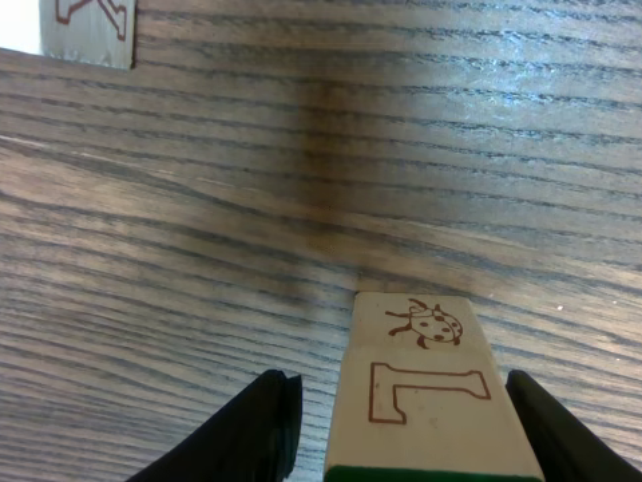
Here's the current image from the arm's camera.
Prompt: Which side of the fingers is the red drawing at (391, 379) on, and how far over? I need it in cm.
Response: right 0.2 centimetres

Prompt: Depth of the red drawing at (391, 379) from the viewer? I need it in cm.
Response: 7.7 centimetres

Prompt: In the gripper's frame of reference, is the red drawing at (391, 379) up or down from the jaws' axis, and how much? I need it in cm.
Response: up 1.6 centimetres

